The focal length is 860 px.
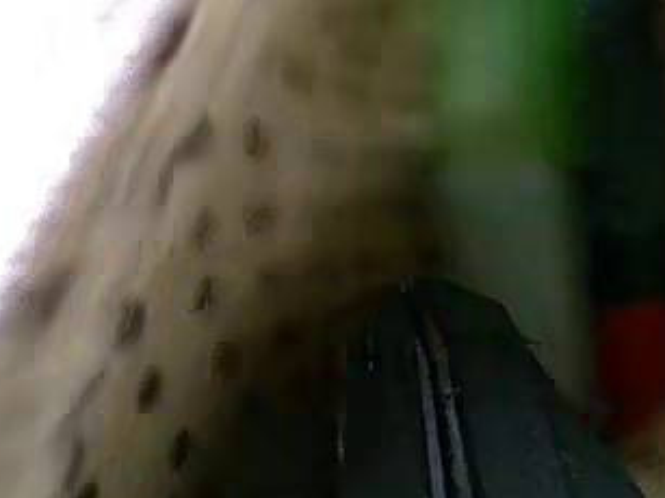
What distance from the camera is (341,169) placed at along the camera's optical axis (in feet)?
0.336

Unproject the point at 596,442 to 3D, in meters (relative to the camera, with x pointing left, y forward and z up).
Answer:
(-0.021, 0.068, -0.016)

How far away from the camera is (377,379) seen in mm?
75

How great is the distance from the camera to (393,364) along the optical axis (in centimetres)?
7.7

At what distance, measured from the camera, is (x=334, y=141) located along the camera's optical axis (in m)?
0.102

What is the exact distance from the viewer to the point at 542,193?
0.107 meters

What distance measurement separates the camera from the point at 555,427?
2.71 inches

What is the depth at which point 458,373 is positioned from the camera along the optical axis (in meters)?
0.073

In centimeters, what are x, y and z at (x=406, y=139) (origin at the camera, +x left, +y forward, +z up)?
(-0.9, 10.7, 1.4)

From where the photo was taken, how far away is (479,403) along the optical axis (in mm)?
70

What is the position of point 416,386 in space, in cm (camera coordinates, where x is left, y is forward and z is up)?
(-0.7, 7.4, -1.2)

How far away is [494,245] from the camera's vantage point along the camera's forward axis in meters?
0.109
